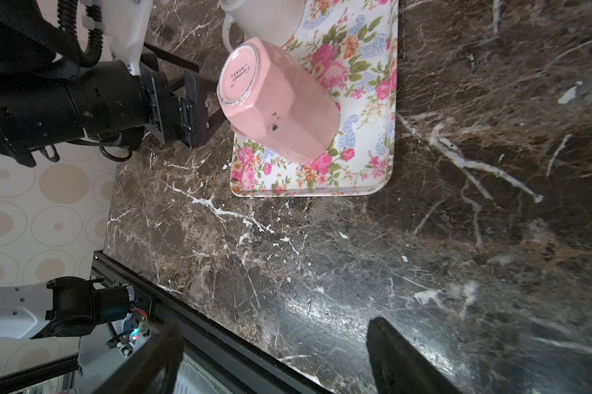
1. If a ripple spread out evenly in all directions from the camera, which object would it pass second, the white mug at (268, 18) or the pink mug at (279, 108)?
the white mug
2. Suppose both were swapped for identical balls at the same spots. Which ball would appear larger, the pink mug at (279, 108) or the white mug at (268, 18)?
the pink mug
